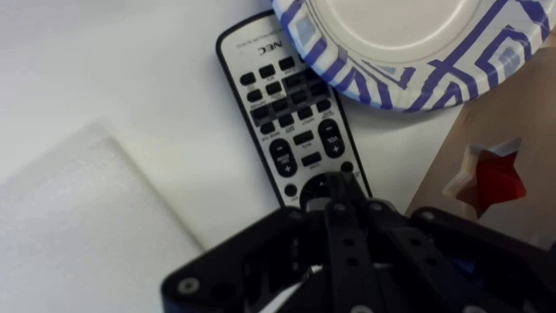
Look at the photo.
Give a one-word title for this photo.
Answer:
Tabletop
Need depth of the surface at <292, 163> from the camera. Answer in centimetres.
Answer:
17.6
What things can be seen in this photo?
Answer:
A remote control, a patterned plate, a pale sheet, a star-shaped cutout with red inside it, and a black gripper are in view.
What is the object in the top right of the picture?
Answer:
It is a white paper plate with a blue pattern around its rim.
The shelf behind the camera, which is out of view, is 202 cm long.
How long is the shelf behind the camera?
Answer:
202 cm
